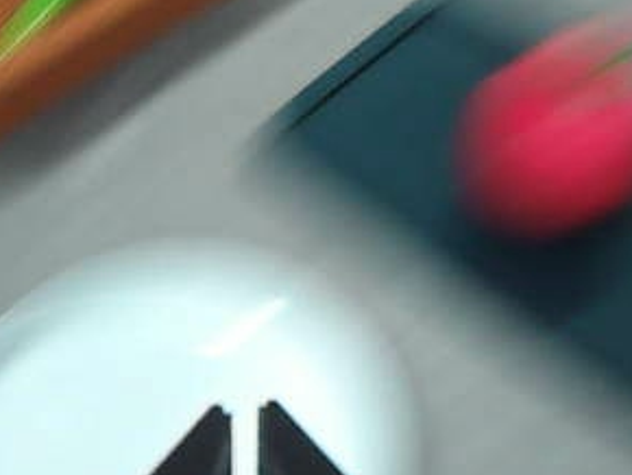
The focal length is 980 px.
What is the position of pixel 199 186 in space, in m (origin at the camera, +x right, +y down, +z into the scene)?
(-0.056, -0.025, 0.469)

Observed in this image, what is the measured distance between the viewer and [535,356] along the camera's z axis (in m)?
0.41

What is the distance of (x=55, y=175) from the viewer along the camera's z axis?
472 millimetres

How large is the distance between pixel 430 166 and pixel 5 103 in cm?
20.6

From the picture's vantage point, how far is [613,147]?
15.72 inches

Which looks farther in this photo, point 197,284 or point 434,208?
point 434,208

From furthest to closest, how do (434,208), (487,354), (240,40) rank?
(240,40), (434,208), (487,354)

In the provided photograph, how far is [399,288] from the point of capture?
43.3 cm

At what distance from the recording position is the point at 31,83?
1.540ft

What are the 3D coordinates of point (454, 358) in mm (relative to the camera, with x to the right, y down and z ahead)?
(57, 50, 413)

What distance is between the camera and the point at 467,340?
41.8 centimetres

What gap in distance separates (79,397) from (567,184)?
21.7 centimetres

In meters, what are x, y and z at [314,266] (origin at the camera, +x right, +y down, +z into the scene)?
(-0.001, 0.013, 0.440)

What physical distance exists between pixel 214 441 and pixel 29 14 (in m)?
0.41

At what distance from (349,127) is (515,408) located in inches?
6.38

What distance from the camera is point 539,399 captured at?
40.2 cm

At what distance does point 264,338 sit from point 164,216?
0.281 ft

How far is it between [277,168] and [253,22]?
10.7cm

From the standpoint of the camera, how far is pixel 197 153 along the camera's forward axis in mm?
481

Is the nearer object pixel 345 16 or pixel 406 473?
pixel 406 473

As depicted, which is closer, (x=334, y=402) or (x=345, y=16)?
(x=334, y=402)

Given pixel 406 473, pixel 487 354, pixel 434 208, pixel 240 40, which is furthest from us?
pixel 240 40

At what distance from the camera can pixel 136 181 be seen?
1.540 ft
